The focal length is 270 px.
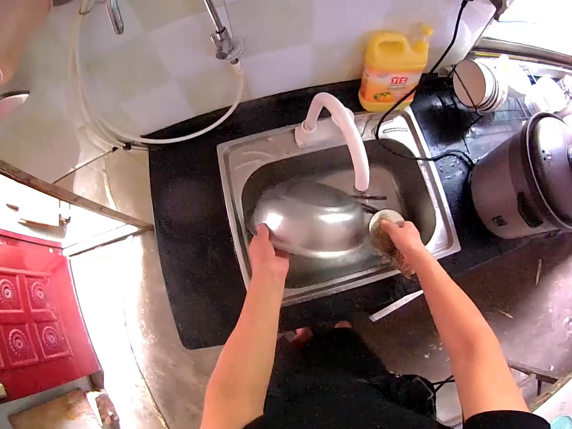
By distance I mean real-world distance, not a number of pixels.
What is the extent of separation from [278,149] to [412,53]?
1.278 feet

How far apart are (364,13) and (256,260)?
20.21 inches

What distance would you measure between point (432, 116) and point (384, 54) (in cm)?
26.9

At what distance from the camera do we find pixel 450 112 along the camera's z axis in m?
0.645

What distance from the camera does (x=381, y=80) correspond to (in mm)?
541

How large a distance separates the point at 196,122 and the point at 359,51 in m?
0.412

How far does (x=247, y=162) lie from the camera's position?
0.645m

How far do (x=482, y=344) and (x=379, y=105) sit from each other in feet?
1.830

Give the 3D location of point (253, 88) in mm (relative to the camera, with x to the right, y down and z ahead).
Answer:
(-86, -304, 615)

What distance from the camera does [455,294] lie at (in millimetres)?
346

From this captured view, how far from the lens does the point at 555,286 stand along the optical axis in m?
1.005

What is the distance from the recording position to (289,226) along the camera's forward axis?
20.85 inches

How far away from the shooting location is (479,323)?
292 mm

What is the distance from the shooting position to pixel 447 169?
61.1 centimetres

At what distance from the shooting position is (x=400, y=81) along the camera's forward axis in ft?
1.750

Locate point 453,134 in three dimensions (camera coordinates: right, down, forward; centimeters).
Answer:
(45.8, -22.6, 63.6)

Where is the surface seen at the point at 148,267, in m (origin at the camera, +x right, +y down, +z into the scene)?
(-0.754, 0.279, 1.333)
